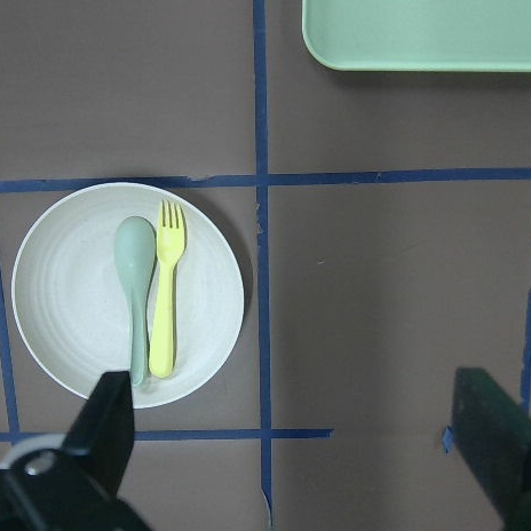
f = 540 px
Prompt: Bucketing x into two bins where bin 0 is the right half, which does the fork at (171, 221) fall in, column 1 or column 0? Answer in JSON.
Response: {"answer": "column 1"}

Prompt: Which side should I shove the round off-white plate at (69, 304) from, left or right, so it slides out of the frame across the more distant side edge? Answer in JSON.
Response: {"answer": "left"}

